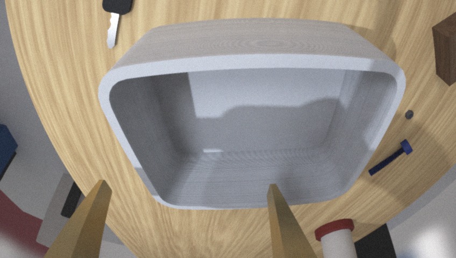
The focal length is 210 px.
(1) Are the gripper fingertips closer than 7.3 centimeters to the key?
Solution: No.
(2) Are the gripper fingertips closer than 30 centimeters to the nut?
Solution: Yes.
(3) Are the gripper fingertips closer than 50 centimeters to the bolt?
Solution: Yes.
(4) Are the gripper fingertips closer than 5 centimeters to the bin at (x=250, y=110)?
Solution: No.
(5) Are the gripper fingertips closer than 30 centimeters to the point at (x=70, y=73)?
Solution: Yes.
